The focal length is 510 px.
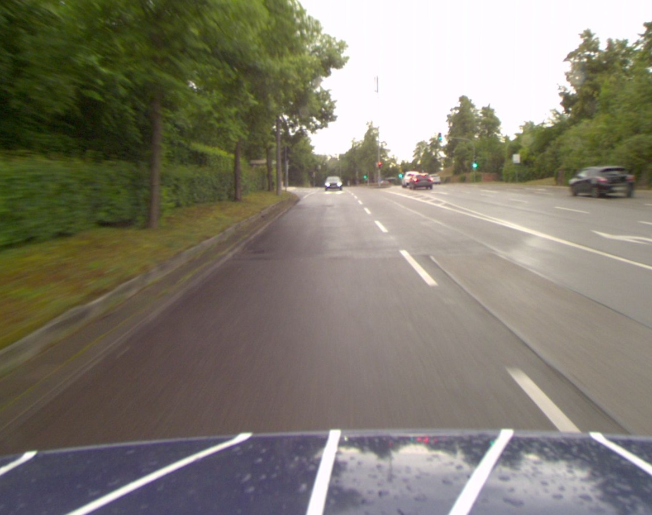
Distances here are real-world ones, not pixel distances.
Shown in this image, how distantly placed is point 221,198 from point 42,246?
1120cm

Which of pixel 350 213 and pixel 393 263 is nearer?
pixel 393 263

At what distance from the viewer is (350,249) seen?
1056cm

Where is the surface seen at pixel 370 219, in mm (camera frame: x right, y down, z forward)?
(1422, -1264, 16319)

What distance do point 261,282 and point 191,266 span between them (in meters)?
1.39

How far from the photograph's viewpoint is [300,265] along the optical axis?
9528 millimetres

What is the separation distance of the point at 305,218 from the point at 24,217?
39.6 feet

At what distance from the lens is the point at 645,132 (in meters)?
25.9

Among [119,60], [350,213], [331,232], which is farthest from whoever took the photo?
[350,213]

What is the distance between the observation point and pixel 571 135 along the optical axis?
115 feet

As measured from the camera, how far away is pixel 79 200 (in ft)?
26.1

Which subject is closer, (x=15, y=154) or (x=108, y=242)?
(x=108, y=242)

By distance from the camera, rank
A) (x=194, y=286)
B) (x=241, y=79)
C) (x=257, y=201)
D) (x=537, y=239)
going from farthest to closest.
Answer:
(x=257, y=201)
(x=241, y=79)
(x=537, y=239)
(x=194, y=286)

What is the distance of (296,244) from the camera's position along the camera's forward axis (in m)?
12.3

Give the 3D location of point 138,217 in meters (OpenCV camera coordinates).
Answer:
(-3.96, -0.88, 10.86)

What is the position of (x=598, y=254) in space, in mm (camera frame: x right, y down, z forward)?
(4731, -85, 8834)

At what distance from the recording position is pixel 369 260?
9381mm

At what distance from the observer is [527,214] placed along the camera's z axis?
52.0ft

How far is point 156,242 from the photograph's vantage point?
9.71m

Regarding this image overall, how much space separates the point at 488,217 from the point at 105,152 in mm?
12797

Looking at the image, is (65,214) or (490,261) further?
(490,261)

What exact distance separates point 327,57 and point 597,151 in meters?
21.3

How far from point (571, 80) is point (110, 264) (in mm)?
45839
